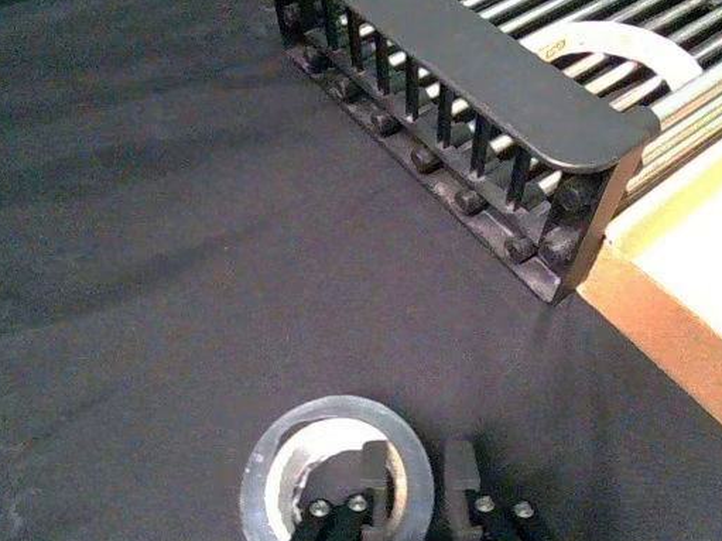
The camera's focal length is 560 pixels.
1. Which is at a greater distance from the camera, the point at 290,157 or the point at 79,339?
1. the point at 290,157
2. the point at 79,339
1
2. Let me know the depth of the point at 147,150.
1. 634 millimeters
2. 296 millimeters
2
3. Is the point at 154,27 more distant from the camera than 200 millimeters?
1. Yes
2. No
1
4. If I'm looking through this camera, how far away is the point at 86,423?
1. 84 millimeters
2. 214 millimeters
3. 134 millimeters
2
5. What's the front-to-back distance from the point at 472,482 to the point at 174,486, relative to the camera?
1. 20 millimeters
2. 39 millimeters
2
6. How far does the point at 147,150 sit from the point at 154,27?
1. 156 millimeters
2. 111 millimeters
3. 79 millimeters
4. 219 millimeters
2
